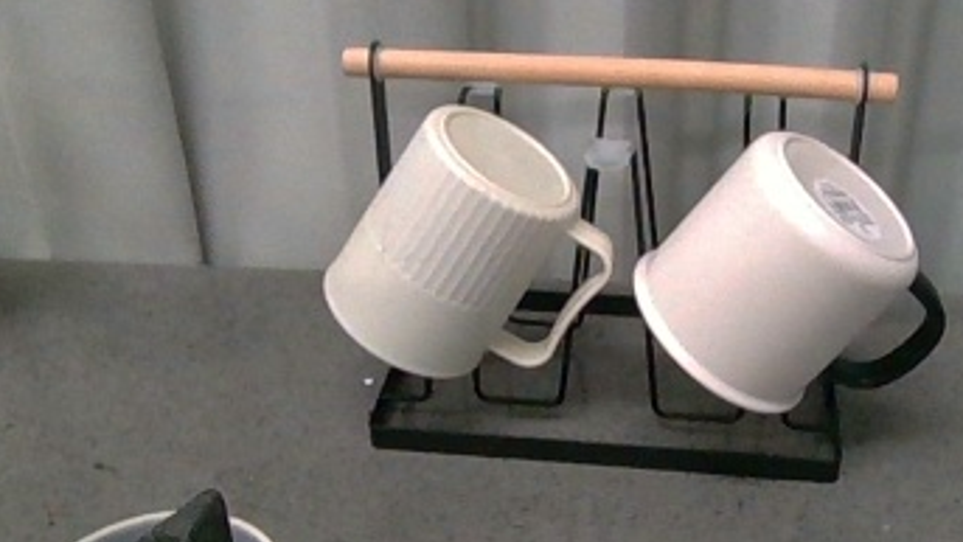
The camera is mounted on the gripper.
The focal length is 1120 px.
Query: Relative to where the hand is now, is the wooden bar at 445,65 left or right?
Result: Left
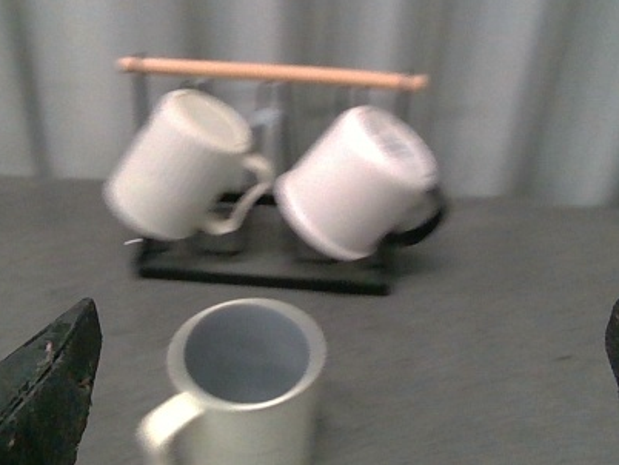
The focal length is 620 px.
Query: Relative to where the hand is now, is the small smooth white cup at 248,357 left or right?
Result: Left
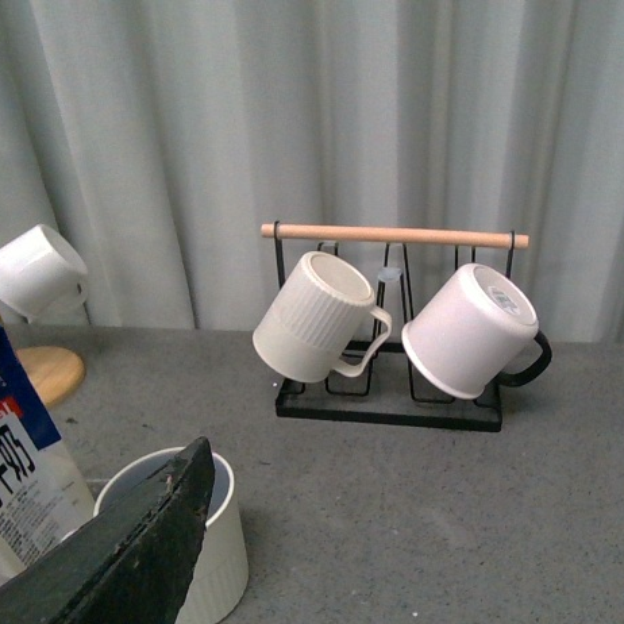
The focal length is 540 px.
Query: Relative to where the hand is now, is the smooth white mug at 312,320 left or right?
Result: Left
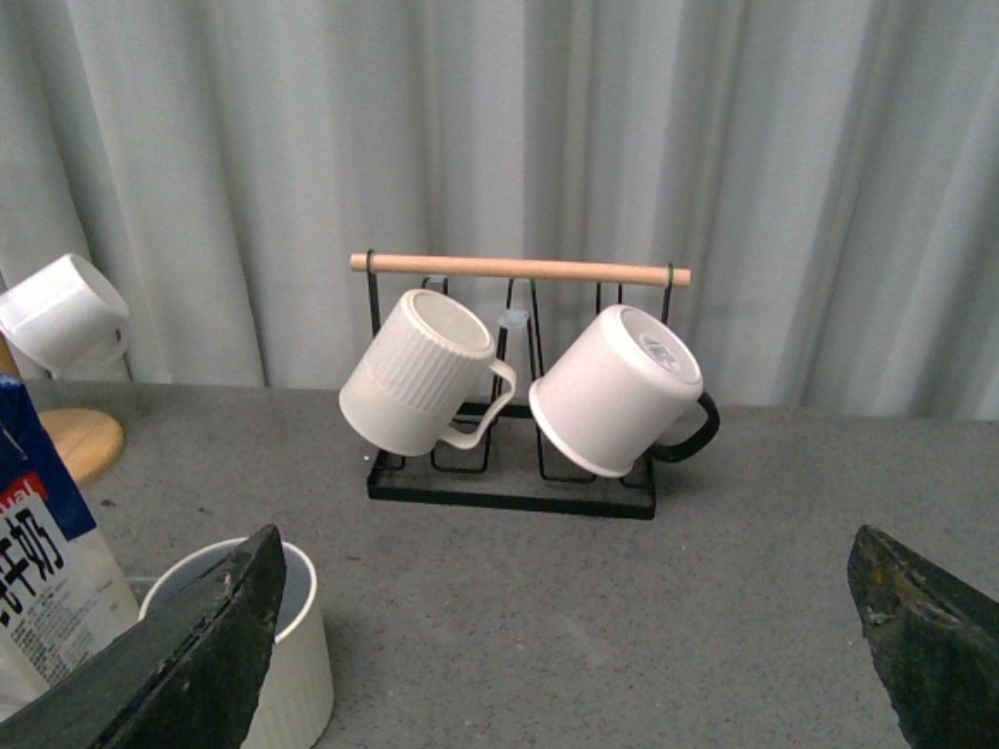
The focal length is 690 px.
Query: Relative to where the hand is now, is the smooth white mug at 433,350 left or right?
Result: Left
